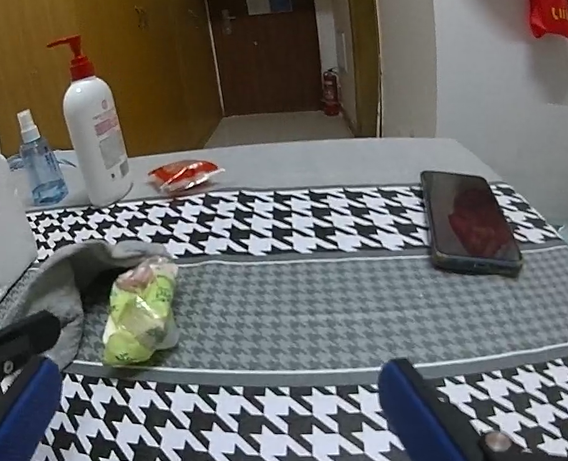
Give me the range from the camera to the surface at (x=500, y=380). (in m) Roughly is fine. 0.18 metres
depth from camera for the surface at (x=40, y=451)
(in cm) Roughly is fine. 15 centimetres
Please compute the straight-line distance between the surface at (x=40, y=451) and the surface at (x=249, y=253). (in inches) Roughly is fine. 8 inches
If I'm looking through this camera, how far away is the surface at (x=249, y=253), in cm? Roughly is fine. 30 centimetres
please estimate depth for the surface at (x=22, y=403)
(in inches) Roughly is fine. 3 inches
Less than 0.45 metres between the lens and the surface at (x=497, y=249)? yes
